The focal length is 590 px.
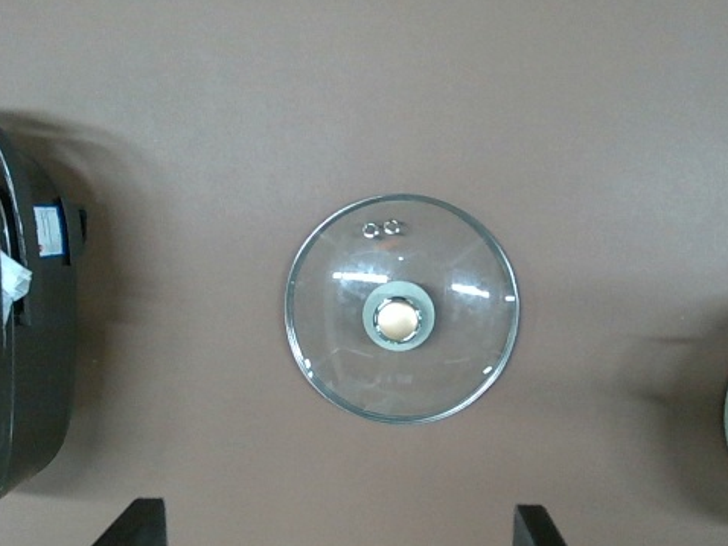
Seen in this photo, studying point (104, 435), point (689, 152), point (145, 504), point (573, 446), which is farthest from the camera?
point (104, 435)

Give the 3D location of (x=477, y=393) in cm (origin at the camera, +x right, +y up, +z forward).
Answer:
(11.9, -12.6, 60.8)

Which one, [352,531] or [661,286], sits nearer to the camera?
[661,286]

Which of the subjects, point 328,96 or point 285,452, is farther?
point 285,452

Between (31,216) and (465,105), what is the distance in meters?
0.402

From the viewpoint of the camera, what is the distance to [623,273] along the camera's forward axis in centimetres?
58.9

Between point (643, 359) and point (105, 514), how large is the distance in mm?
616

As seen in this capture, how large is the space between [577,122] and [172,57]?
0.404 m

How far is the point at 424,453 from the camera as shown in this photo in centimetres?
62.4

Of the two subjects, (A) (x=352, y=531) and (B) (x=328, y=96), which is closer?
(B) (x=328, y=96)

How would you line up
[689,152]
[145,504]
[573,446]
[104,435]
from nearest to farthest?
1. [145,504]
2. [689,152]
3. [573,446]
4. [104,435]

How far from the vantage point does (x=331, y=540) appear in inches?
25.28

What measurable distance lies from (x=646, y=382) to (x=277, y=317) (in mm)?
390

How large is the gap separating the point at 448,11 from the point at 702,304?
1.264 ft

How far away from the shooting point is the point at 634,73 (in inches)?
22.48

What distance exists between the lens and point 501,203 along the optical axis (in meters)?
0.593

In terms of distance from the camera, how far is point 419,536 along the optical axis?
0.634 metres

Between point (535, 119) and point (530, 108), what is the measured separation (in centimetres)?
1.1

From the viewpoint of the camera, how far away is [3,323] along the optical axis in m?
0.478

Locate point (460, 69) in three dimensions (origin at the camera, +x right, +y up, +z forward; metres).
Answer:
(0.094, 0.197, 0.583)

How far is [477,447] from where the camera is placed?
0.619m

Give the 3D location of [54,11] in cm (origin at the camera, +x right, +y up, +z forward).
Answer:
(-30.7, 25.9, 60.7)

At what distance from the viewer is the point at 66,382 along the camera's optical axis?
22.96 inches
